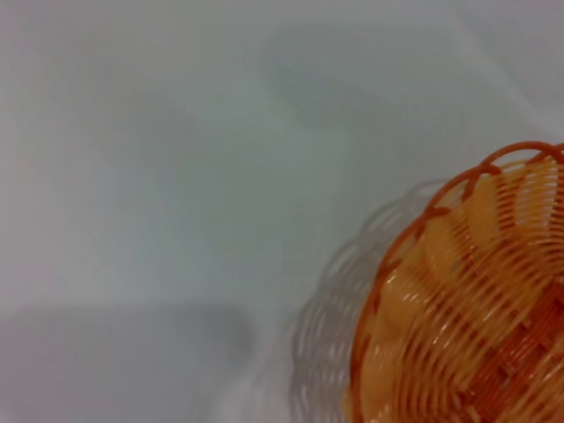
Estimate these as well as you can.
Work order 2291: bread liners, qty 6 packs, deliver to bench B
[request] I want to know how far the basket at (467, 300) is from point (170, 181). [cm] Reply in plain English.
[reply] The vector from the basket at (467, 300) to point (170, 181) has a length of 14.1 cm.
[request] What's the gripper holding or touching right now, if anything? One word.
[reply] Nothing
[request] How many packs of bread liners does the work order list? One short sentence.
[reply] The work order lists 6 packs of bread liners.
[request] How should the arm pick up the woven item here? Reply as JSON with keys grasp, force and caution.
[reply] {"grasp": "pinch the rim from above", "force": "light", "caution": "avoid crushing or snagging the woven strands"}
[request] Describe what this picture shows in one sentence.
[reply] An orange-brown woven basket with a looped rim sits partly in view at the lower right on a plain whitish surface with soft shadows.
